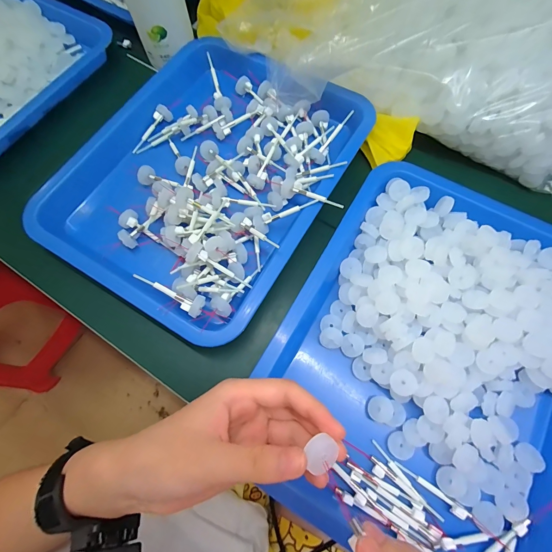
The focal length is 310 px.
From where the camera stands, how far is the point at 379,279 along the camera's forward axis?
0.929 feet

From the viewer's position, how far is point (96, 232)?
35.8 centimetres

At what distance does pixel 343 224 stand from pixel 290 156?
4.24 inches

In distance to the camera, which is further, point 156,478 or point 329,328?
point 329,328

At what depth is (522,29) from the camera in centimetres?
30.1

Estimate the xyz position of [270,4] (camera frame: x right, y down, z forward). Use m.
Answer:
(-0.007, -0.317, 0.362)

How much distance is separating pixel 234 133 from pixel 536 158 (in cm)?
32.9

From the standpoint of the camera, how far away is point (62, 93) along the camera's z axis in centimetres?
40.0

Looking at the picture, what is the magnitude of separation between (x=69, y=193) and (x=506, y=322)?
453 mm

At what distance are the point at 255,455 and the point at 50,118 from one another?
48.5cm

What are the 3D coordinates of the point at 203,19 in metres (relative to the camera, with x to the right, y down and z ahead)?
(-0.098, -0.344, 0.416)

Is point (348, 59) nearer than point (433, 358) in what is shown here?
No

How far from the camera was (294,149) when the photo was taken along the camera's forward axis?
0.353 m

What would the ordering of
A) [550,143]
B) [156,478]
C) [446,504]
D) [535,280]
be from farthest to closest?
1. [550,143]
2. [535,280]
3. [446,504]
4. [156,478]

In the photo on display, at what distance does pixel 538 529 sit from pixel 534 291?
186 millimetres

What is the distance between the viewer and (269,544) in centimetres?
38.8

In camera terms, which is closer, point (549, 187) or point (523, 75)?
point (523, 75)

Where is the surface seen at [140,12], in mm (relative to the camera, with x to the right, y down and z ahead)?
(-157, -306, 359)

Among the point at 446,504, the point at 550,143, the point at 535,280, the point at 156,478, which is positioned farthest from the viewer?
the point at 550,143

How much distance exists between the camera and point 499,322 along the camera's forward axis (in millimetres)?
270

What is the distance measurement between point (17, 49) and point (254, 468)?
1.899ft

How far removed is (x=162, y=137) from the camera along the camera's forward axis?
1.231ft

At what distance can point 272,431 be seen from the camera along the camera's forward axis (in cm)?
21.2
